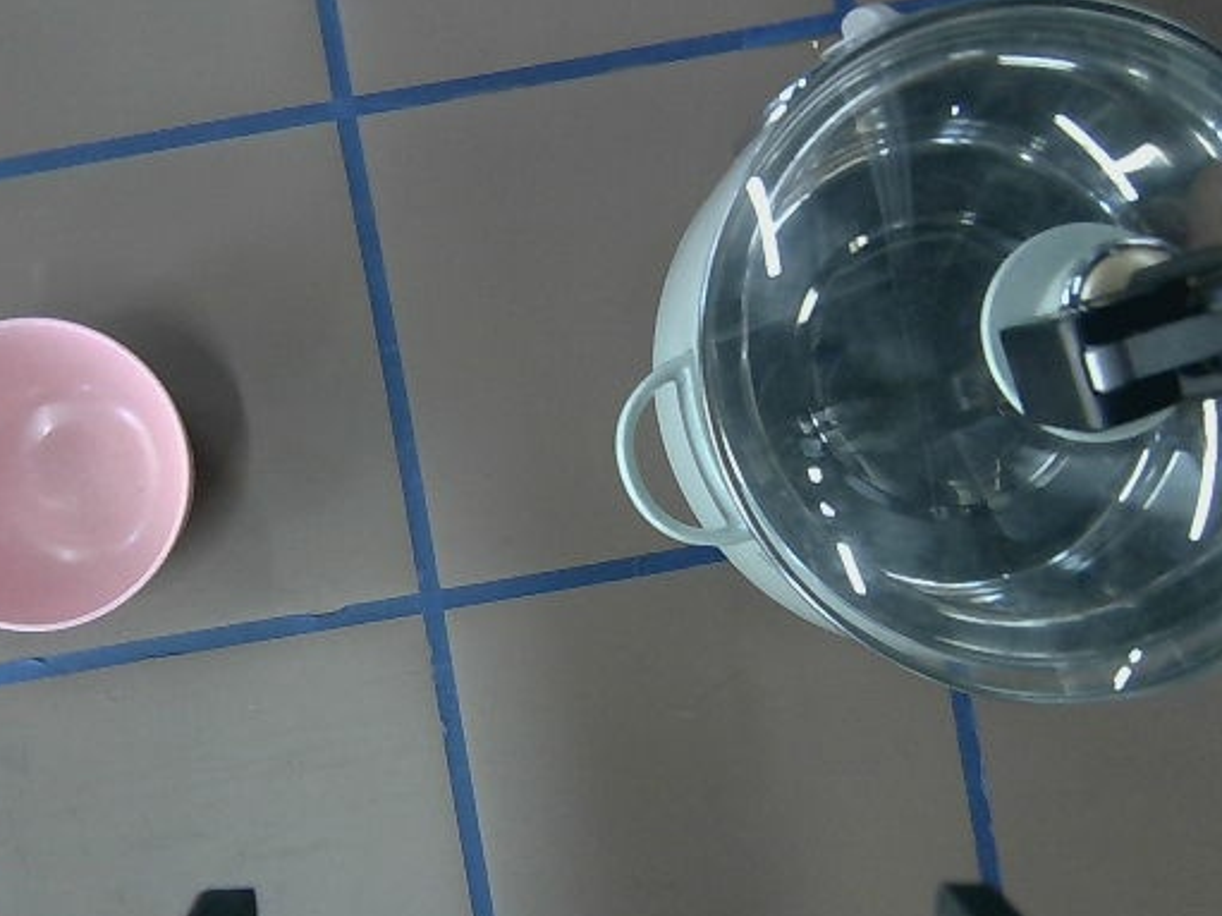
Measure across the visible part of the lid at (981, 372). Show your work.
Real size ≈ 24.4 cm
Edges: (981, 5), (981, 687)
Size in the image = 687 - 5 = 682 px
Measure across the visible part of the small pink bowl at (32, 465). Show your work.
Real size ≈ 13.4 cm
Edges: (34, 319), (34, 630)
Size in the image = 630 - 319 = 311 px
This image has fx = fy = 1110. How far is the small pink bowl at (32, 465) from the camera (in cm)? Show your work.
Depth = focal length × real size / size in the image = 1110 × 13.4 / 311 = 47.8 cm
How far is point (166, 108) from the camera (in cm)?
52.8
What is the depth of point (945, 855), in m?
0.524
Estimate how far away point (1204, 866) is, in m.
0.523
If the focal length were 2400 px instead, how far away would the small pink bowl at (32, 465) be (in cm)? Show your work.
Depth = focal length × real size / size in the image = 2400 × 13.4 / 311 = 103.4 cm
